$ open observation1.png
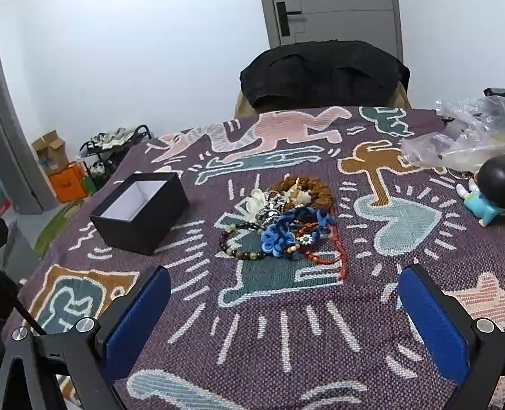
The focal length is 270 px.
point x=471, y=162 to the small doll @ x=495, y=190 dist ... 3.0 inches.
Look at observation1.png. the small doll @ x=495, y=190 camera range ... 8.2 inches.
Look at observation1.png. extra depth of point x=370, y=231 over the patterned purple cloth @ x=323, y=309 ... 2.5 inches.
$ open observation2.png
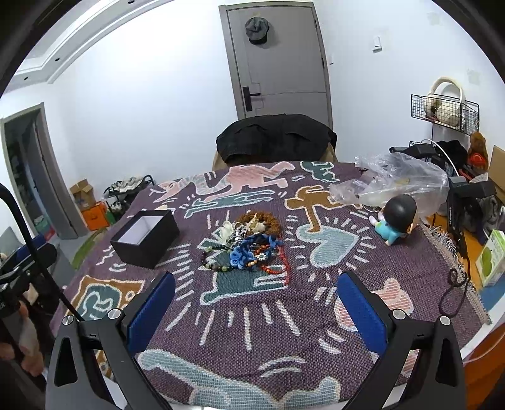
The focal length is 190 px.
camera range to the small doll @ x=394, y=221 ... 9.9 inches.
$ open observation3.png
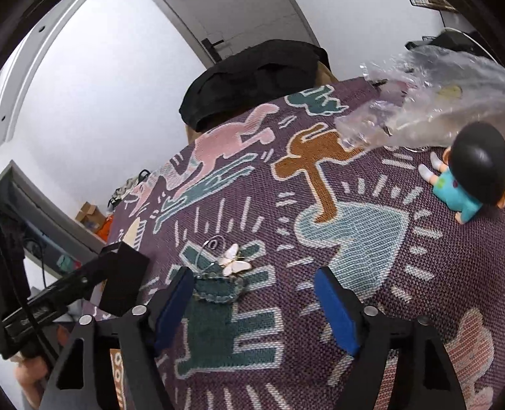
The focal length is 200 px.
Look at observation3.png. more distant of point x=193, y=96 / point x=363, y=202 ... Point x=193, y=96.
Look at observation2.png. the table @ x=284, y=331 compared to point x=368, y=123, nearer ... The table @ x=284, y=331.
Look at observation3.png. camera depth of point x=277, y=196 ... 9.7 inches.
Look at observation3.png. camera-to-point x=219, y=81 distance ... 21.3 inches.
